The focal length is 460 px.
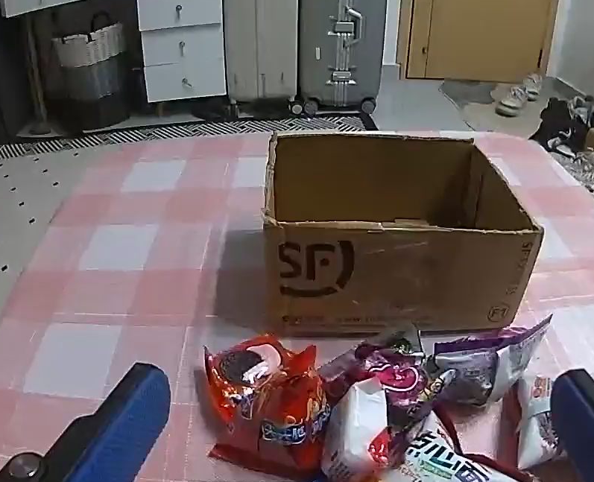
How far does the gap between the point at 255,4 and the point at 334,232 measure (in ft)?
5.626

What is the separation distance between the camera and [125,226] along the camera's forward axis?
0.497m

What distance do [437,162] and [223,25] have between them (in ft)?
5.241

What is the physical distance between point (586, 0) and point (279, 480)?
2.857 metres

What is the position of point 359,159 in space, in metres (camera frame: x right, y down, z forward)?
(0.061, -0.080, 0.445)

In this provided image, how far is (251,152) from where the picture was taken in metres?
0.642

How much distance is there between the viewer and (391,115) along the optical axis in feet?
6.681

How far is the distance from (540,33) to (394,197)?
2623mm

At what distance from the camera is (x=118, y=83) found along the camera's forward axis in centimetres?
183.6

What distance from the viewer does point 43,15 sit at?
162.7 cm

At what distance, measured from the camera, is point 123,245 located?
471 mm

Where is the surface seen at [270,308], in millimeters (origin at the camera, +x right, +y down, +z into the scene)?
(-21, 51, 352)

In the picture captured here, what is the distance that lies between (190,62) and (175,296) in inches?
64.81

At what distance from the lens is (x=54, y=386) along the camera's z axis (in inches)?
12.65

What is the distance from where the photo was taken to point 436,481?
0.658ft

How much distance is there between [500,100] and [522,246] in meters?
2.148

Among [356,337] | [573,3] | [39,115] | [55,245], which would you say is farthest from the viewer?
[573,3]

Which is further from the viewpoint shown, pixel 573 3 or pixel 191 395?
pixel 573 3

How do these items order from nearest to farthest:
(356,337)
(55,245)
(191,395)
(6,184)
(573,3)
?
(191,395) < (356,337) < (55,245) < (6,184) < (573,3)

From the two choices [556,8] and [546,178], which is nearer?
[546,178]

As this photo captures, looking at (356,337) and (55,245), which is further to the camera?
(55,245)

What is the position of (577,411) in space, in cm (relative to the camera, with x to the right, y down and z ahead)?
(6.0, 3.8, 8.2)

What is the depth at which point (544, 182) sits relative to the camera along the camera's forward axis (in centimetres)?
57.5
